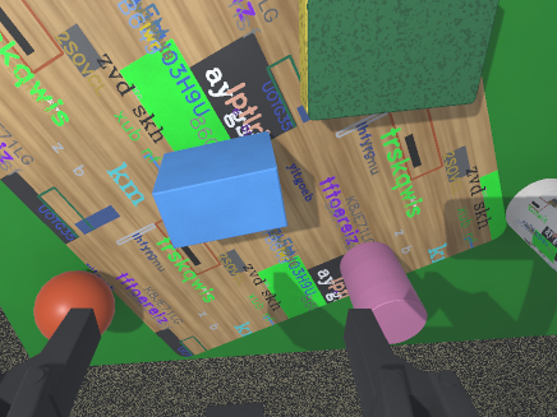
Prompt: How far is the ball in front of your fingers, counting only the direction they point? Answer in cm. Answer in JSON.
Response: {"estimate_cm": 11.3}

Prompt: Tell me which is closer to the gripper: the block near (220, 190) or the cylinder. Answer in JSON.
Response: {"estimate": "block"}

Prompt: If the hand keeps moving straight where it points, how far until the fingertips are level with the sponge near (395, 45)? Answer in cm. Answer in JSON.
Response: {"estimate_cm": 12.3}

